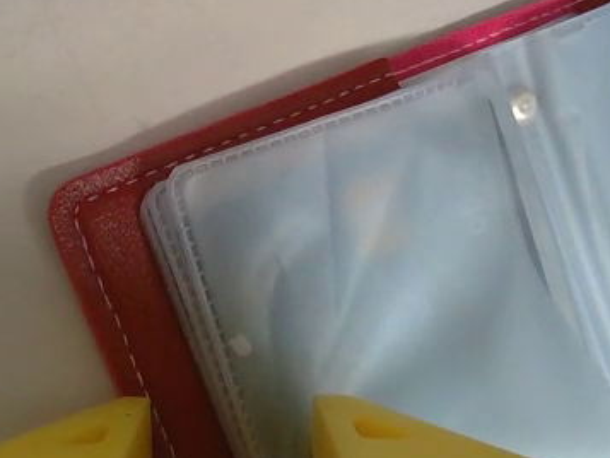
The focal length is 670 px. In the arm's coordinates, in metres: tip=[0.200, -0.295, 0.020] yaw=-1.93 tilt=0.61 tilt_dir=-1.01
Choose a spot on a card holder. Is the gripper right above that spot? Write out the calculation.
Card holder: pixel (122, 286)
Going straight down, the gripper lands at: (214, 417)
Error right in the image: about -0.013 m
Error up in the image: about 0.021 m
Image right, in the arm's axes = (cos(yaw), sin(yaw)) = (cos(-1.93), sin(-1.93)) = (-0.352, -0.936)
Image up, in the arm's axes = (-sin(yaw), cos(yaw)) = (0.936, -0.352)
Move = error right * image right + error up * image up = -0.013 * (-0.352, -0.936) + 0.021 * (0.936, -0.352) = (0.024, 0.005) m
Goal = tip + move = (0.200, -0.295) + (0.024, 0.005) = (0.224, -0.290) m
Length of the move = sqrt(0.024^2 + 0.005^2) = 0.025 m
Lined up (within 0.02 m)? 0.025 >= 0.02, so no
